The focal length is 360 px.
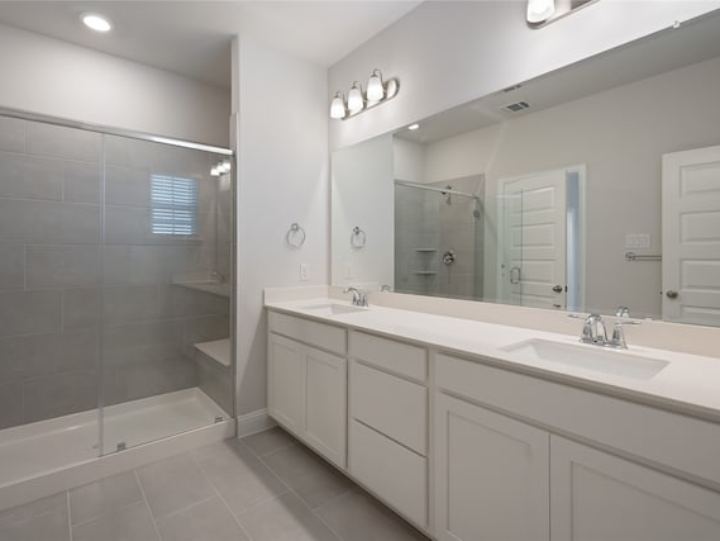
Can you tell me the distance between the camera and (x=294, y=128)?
255 centimetres

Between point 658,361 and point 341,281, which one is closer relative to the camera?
point 658,361

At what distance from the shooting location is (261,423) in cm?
240

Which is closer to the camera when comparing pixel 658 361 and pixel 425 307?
pixel 658 361

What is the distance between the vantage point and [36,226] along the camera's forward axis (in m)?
2.14

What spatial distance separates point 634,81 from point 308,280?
81.0 inches

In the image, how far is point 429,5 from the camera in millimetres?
1996

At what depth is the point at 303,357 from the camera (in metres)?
2.04

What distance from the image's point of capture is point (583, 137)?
1478mm

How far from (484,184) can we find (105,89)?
2602mm

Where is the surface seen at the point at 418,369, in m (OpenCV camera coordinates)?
(0.22, 0.38, 1.39)

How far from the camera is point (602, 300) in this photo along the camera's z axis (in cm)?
145

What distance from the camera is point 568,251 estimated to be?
60.9 inches

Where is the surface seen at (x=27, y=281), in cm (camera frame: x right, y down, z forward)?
(-206, 7, 214)

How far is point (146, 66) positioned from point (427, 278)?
2.55 m

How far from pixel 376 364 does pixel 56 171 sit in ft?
7.58

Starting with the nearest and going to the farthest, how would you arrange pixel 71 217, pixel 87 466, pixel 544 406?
pixel 544 406 → pixel 87 466 → pixel 71 217

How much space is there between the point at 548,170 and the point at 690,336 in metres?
0.80

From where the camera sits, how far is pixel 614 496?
0.94m

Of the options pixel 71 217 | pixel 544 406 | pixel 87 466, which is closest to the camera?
pixel 544 406

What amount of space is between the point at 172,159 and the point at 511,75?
2.00 metres

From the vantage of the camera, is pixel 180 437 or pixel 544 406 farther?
pixel 180 437

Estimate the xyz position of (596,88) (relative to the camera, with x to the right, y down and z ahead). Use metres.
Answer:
(0.93, -0.72, 1.43)
